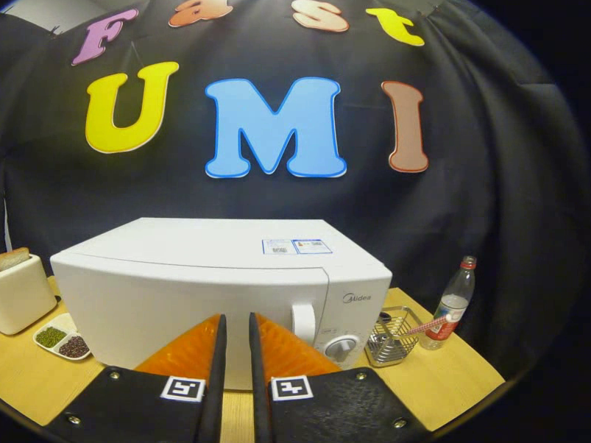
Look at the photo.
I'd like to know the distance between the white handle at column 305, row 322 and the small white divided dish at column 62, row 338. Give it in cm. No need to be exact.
49 cm.
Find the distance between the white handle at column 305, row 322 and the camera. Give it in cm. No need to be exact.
20 cm.
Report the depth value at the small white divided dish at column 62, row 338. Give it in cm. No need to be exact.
25 cm.
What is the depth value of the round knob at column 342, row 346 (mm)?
239 mm.
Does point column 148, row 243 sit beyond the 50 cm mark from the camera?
Nope.
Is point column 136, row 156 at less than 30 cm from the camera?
Nope.
